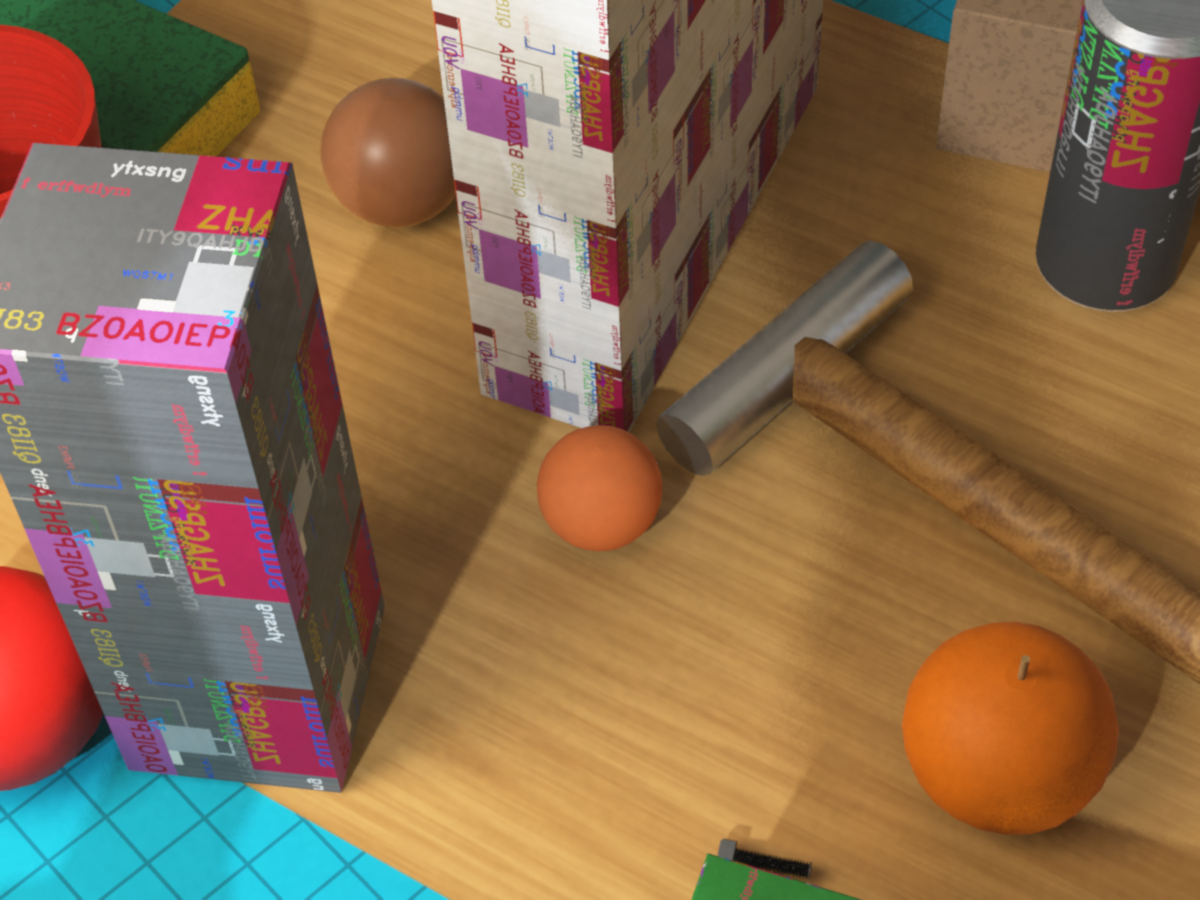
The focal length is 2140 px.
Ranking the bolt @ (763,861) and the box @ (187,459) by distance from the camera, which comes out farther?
I'd go with the bolt.
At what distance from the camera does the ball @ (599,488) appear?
I'd estimate 27.9 inches.
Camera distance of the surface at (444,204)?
32.1 inches or so.
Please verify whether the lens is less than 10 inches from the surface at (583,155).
no
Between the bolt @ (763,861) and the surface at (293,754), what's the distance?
It's about 5.9 inches.
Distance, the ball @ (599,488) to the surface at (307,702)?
roughly 5.0 inches
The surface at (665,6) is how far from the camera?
25.8 inches from the camera.
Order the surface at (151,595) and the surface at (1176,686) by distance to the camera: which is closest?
Should be the surface at (151,595).
